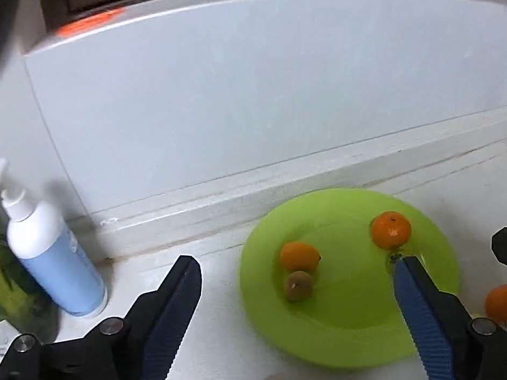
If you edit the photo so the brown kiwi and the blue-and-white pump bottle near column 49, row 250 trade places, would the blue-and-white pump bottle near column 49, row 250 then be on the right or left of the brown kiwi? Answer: Right
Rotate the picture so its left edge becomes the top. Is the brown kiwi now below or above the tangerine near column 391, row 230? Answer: Above
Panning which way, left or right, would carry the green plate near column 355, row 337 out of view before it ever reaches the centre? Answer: Left
